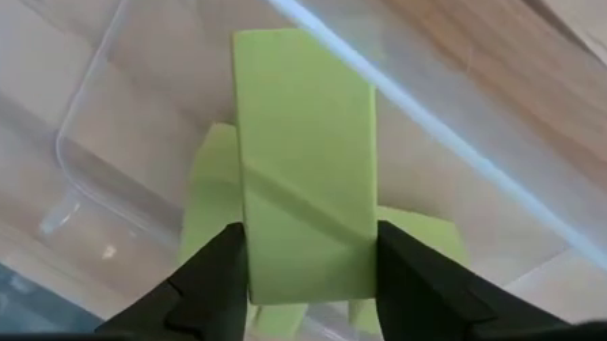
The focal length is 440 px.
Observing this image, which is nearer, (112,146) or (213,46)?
(213,46)

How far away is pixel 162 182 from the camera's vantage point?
0.17 meters

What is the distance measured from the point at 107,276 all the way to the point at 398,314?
6.30 inches

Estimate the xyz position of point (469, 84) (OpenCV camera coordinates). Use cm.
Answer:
(5.0, -2.6, 13.7)

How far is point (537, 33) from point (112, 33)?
12.6cm

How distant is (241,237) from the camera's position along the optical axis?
0.313ft

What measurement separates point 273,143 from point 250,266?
28mm

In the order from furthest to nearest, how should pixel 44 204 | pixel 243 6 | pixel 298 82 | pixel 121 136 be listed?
pixel 44 204 → pixel 121 136 → pixel 243 6 → pixel 298 82

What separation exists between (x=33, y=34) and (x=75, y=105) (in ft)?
0.09

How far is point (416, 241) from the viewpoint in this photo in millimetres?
95

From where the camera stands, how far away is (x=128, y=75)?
5.58 inches

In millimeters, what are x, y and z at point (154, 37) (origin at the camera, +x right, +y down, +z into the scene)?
(-47, -42, 134)

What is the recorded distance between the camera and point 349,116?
0.303 feet

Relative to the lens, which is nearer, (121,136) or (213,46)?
(213,46)

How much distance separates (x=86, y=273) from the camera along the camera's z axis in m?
0.20

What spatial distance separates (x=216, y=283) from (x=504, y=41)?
10.7cm

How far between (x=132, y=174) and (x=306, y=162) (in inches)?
3.85

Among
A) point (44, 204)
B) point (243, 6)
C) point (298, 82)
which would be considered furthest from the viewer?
point (44, 204)

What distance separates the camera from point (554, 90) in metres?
0.14

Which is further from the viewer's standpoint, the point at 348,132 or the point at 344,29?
the point at 344,29

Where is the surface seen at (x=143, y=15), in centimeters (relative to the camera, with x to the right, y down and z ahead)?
(-4.9, -4.7, 13.0)

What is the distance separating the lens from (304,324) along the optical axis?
0.681ft

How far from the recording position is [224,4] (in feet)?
0.42
